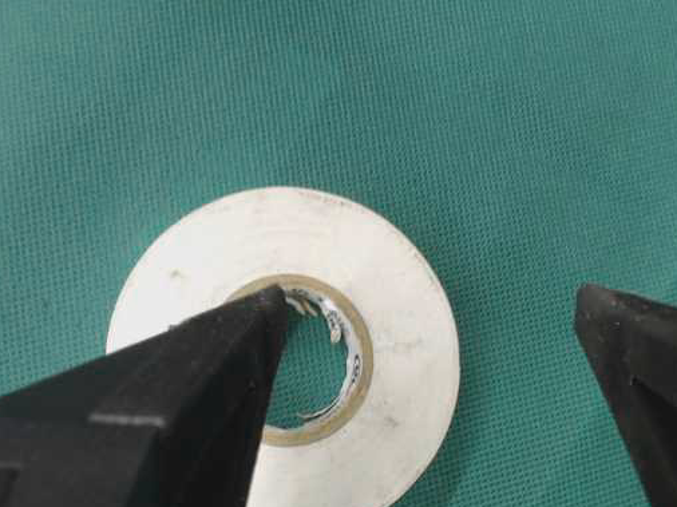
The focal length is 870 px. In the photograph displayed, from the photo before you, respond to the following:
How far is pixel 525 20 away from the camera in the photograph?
0.229m

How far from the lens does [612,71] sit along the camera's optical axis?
23.1cm

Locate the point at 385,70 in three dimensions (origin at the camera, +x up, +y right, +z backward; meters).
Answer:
(0.046, 0.012, -0.221)

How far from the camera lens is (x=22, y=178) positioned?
20.3 cm

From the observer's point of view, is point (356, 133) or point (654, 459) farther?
point (356, 133)

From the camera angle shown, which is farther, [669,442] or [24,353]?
[24,353]

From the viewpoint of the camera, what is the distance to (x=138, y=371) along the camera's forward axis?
0.326 ft

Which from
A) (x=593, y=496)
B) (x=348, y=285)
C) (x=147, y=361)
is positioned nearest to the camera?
(x=147, y=361)

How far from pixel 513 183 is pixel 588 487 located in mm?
78

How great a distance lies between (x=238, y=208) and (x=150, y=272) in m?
0.023

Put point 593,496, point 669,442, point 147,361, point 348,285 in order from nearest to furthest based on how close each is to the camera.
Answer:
1. point 147,361
2. point 669,442
3. point 348,285
4. point 593,496

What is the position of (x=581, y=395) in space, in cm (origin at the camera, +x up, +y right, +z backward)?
(-3.5, 6.0, -21.4)

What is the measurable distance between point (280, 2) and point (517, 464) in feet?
0.423

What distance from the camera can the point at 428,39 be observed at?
225 millimetres

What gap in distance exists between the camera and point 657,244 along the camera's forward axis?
22.5 cm

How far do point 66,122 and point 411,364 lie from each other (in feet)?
0.325

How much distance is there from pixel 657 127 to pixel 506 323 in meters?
0.068

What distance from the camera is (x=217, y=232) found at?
0.188m

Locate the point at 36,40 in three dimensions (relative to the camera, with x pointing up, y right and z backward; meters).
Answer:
(0.051, -0.072, -0.209)

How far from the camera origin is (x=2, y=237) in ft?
0.657

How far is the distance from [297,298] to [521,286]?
5.8cm

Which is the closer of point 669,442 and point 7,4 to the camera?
point 669,442

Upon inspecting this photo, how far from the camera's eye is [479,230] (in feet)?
0.716
